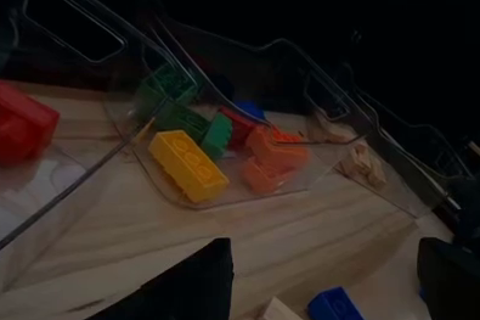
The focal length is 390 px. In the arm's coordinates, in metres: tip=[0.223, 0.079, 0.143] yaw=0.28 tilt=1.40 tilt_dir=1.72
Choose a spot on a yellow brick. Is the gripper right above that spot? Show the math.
Yellow brick: at (188, 164)
Spot straight below the gripper: below the image
Offset right in the image ~ -0.028 m
Offset up in the image ~ 0.212 m
Image right, in the arm's axes = (cos(yaw), sin(yaw)) = (cos(0.28), sin(0.28)) = (0.961, 0.276)
Image up, in the arm's axes = (-sin(yaw), cos(yaw)) = (-0.276, 0.961)
Move = offset right * image right + offset up * image up = -0.028 * (0.961, 0.276) + 0.212 * (-0.276, 0.961) = (-0.085, 0.196) m
New position = tip + move = (0.223, 0.079) + (-0.085, 0.196) = (0.138, 0.275) m
Length of the move = sqrt((-0.085)**2 + 0.196**2) = 0.214 m
Lined up (within 0.02 m)? 0.214 >= 0.02, so no
